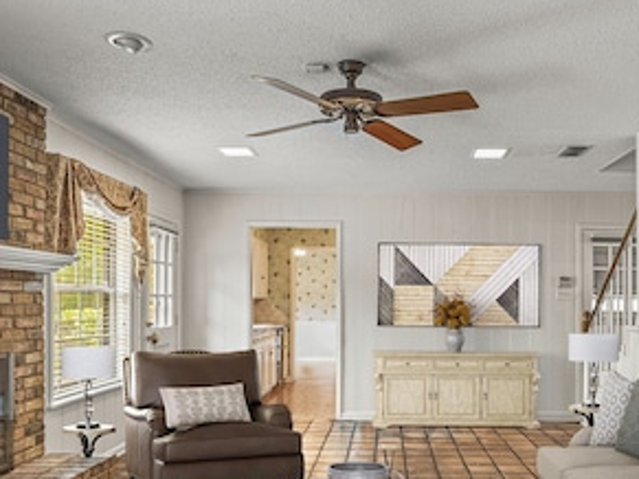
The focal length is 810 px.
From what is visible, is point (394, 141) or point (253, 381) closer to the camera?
point (394, 141)

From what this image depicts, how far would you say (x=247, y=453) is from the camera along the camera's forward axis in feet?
15.8

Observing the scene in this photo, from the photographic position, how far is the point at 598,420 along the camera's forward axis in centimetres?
433

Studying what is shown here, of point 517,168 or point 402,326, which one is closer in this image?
point 517,168

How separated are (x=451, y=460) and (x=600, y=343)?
1.61m

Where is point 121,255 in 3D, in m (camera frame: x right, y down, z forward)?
(-1.59, 0.15, 6.73)

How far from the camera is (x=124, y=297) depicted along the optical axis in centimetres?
677

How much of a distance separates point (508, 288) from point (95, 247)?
13.9ft

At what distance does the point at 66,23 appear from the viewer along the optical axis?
141 inches

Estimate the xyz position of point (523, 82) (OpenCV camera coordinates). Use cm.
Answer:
(109, -83, 431)

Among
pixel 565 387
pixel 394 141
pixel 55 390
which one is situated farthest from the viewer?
pixel 565 387

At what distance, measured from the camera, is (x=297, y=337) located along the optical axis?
1427 cm

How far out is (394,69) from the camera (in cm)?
412

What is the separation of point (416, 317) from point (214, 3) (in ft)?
18.3

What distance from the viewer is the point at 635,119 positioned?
16.8 feet

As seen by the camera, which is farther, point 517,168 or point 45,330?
point 517,168

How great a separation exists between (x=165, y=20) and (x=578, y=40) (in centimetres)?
180

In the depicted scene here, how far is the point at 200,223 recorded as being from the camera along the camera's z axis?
8.62m

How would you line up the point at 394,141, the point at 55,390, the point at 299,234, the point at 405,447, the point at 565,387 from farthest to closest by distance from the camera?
1. the point at 299,234
2. the point at 565,387
3. the point at 405,447
4. the point at 55,390
5. the point at 394,141

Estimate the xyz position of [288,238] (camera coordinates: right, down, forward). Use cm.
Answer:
(-47, 0, 1293)

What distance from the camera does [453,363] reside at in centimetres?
779

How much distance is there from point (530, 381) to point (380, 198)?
2419 mm

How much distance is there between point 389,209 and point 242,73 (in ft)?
14.4
